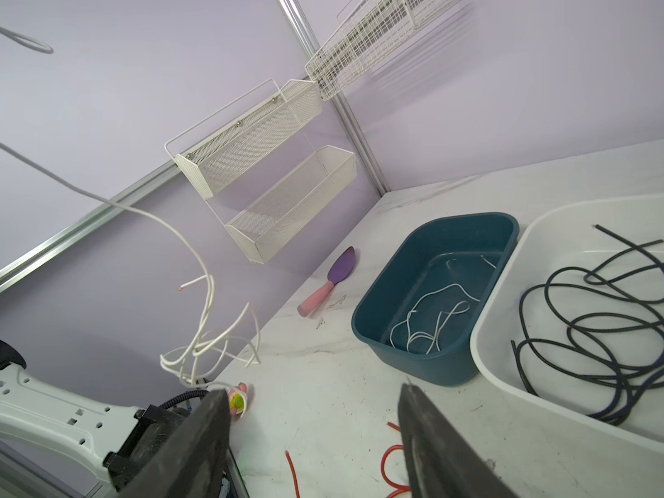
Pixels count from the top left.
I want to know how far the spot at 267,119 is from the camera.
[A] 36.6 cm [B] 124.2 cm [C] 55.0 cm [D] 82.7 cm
C
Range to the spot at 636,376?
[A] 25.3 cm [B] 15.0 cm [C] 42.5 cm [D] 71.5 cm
A
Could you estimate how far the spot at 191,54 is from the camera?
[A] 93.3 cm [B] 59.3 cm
B
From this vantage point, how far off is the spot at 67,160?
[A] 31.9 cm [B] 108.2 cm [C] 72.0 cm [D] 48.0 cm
D
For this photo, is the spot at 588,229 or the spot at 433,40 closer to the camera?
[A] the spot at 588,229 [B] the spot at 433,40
A
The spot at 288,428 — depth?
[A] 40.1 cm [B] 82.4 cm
A
